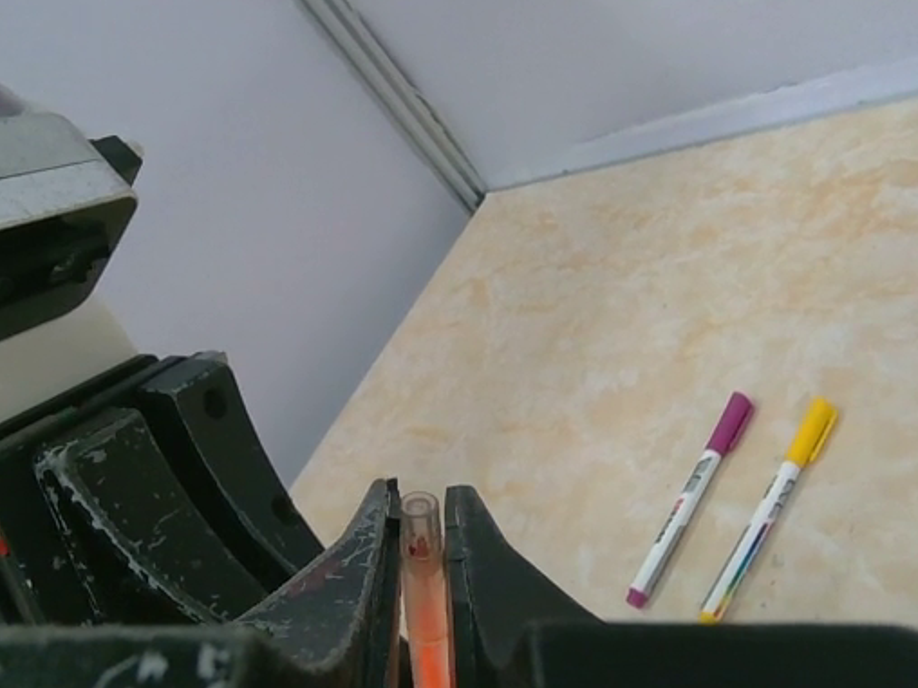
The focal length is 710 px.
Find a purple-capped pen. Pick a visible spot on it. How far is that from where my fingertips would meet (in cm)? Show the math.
Where the fingertips would meet: pixel (430, 511), depth: about 14.9 cm
Purple-capped pen: pixel (734, 418), depth: about 41.0 cm
Ahead = object depth - fingertip depth = 41.0 - 14.9 = 26.1 cm
Right of the fingertips: about 17.0 cm
Down from the fingertips: about -1.9 cm
Straight-line distance = sqrt(ahead^2 + right^2 + down^2) = sqrt(26.1^2 + 17.0^2 + (-1.9)^2) = 31.2 cm
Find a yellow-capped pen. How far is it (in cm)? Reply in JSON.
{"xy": [819, 419], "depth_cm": 37.5}
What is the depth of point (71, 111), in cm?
62.2
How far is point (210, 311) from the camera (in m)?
0.711
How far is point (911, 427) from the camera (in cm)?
35.1
